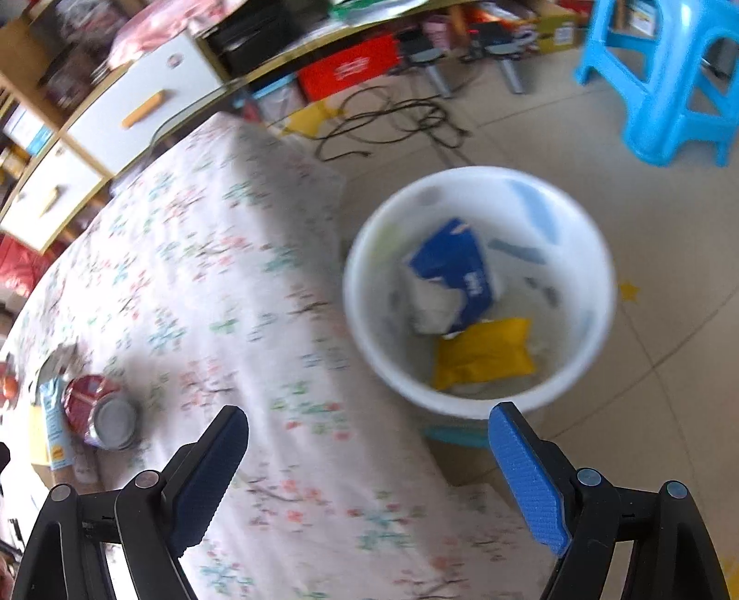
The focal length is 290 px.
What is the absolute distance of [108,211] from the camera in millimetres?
352

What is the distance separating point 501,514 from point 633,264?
47.3 cm

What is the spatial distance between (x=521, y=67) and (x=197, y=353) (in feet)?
3.34

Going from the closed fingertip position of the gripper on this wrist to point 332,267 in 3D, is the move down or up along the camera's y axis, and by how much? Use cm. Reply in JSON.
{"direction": "up", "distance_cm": 7.0}

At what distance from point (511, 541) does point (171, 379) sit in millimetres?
351

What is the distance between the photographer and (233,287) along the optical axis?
0.830ft

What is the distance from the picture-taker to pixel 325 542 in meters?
0.16

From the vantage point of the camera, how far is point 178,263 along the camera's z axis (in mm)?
278

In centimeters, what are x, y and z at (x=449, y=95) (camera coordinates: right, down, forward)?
(19.3, -51.2, 62.5)

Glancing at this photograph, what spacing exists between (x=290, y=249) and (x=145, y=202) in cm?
25.7

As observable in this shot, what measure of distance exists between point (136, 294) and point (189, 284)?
0.09 meters

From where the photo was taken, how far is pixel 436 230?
27.6 centimetres

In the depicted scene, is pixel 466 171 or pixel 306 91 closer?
pixel 466 171

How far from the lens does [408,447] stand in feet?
0.60

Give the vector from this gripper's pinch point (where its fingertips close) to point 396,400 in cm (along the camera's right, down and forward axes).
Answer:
(1.7, 2.3, 7.1)

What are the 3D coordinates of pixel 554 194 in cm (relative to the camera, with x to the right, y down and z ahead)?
(15.2, -9.4, 21.9)

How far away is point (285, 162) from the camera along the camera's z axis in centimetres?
35.4

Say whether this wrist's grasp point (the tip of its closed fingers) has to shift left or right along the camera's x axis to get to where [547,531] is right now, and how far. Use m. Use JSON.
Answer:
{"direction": "right", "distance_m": 0.042}

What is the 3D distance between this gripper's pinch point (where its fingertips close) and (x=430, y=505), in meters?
0.10

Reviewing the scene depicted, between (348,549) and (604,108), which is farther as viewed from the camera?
(604,108)

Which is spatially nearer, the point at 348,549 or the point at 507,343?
the point at 348,549

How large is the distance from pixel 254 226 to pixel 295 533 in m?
0.25

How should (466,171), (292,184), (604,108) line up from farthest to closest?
1. (604,108)
2. (292,184)
3. (466,171)

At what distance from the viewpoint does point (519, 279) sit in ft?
1.02

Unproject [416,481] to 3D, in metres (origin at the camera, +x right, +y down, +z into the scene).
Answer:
(0.029, 0.105, 0.172)

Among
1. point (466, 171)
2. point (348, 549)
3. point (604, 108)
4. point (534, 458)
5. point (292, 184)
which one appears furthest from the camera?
point (604, 108)

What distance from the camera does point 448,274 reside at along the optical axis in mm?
281
